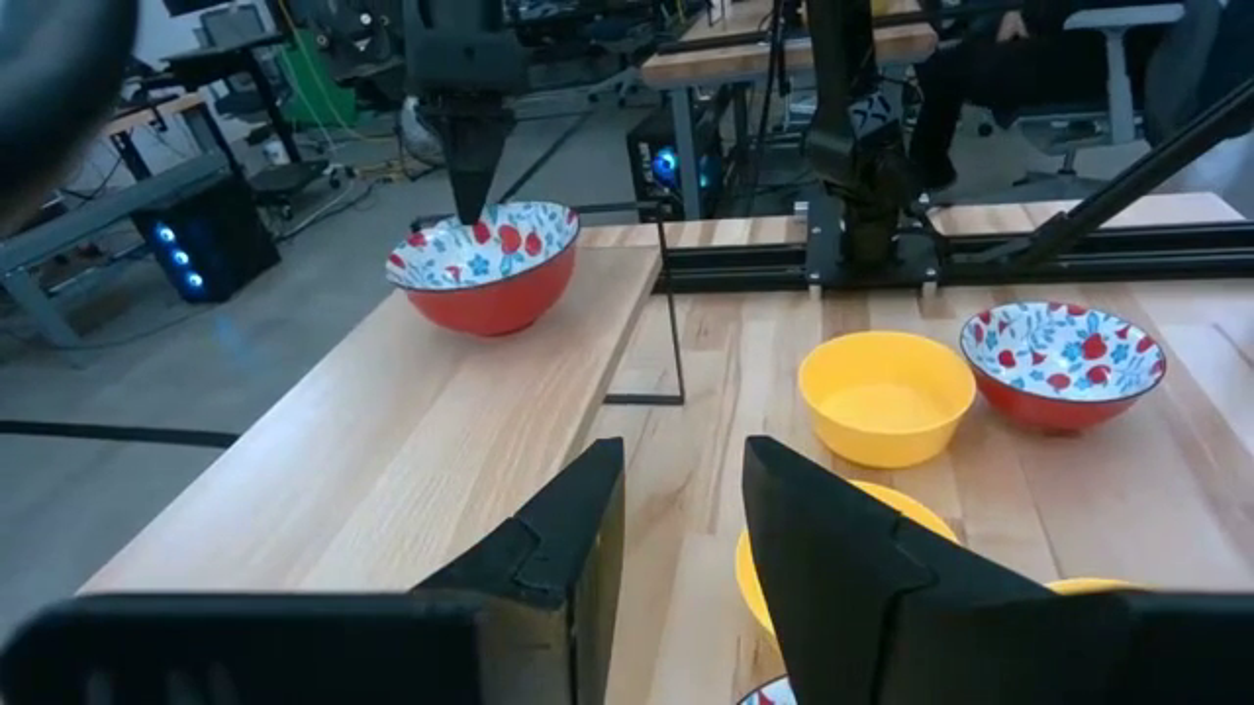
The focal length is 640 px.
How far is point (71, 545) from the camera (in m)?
1.77
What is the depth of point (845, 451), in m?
0.44
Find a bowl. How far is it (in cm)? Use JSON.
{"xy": [506, 284], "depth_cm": 34.2}
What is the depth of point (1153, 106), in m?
1.74
